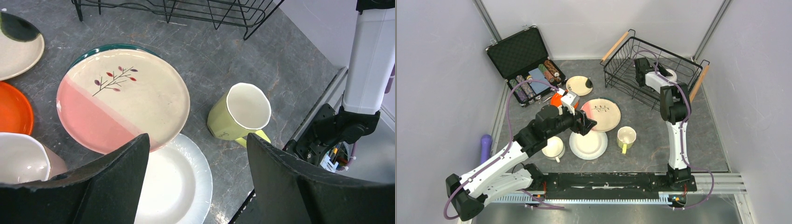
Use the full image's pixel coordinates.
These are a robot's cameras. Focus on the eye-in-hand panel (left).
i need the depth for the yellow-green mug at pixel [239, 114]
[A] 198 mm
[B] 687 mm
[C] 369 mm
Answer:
C
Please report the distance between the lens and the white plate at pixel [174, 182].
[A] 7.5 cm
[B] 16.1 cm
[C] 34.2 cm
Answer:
C
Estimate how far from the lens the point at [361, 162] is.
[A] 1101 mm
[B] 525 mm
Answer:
B
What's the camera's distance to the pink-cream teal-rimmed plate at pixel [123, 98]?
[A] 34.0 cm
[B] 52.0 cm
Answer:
A
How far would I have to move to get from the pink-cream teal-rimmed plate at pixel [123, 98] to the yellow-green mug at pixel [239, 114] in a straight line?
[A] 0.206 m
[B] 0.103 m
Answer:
A
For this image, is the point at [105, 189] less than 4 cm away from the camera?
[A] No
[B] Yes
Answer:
A
